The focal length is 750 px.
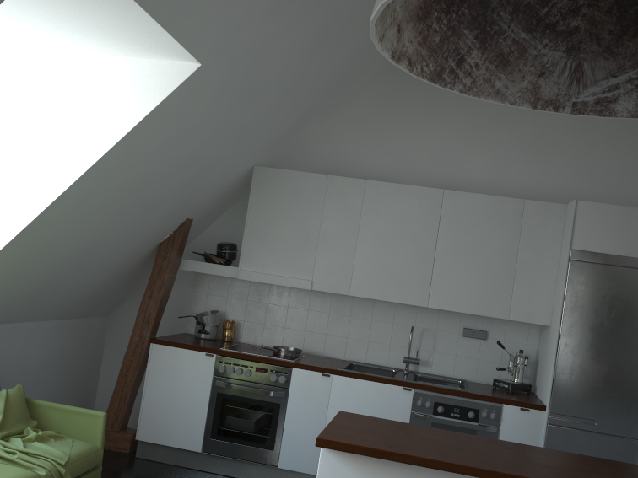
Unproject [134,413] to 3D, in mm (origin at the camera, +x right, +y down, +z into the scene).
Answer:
(-1586, 1502, 6432)

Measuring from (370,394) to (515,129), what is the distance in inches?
96.5

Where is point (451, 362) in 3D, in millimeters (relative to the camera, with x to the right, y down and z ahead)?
(1062, 997, 6034)

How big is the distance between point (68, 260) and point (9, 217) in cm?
84

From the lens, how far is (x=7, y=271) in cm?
433

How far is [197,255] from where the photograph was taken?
21.1ft

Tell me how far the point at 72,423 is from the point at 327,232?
2371 mm

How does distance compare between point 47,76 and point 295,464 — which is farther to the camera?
point 295,464

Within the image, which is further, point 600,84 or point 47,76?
point 47,76

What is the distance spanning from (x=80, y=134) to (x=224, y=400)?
241 centimetres

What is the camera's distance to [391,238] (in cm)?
572

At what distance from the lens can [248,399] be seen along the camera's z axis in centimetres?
552

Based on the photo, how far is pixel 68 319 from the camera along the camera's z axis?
5814mm

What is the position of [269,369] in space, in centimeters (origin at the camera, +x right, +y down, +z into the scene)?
(-36, 96, 551)

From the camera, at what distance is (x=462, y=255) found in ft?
18.5

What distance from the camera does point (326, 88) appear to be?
18.5 ft

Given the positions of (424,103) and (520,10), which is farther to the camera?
(424,103)

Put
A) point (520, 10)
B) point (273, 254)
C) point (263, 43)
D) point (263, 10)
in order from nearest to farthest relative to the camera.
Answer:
point (520, 10), point (263, 10), point (263, 43), point (273, 254)

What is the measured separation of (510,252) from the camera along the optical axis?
557 centimetres

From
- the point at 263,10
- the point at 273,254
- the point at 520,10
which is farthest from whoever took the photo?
the point at 273,254

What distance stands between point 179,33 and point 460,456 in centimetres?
229

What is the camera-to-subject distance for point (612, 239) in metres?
5.18

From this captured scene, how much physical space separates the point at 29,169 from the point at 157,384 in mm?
2201
